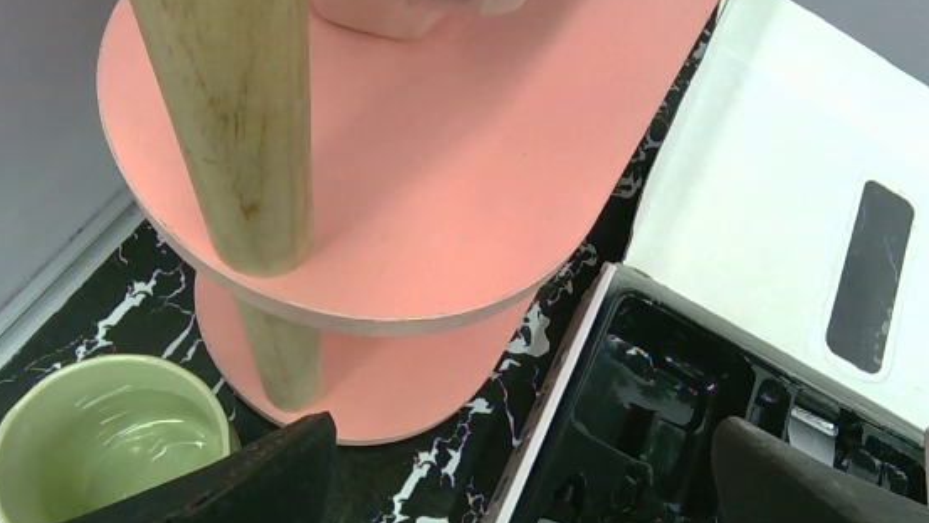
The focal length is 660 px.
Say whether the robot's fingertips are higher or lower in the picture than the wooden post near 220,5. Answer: lower
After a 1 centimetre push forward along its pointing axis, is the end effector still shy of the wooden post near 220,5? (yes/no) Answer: yes
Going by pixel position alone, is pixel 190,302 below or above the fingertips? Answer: above
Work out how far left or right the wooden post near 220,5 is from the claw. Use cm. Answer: 5.1 centimetres to the left
